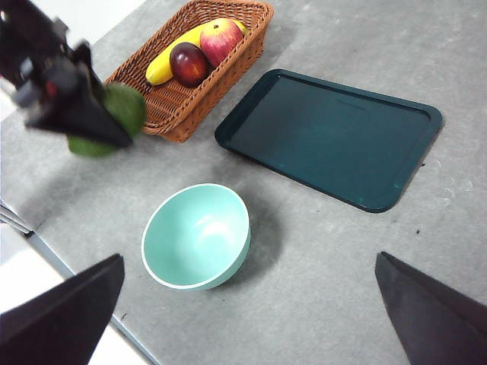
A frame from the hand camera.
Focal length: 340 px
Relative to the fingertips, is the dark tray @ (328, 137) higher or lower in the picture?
higher

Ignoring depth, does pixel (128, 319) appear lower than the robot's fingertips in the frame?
yes

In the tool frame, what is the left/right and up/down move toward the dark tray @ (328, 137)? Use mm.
right: 103mm; down: 36mm

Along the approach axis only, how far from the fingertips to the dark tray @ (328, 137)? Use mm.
335mm

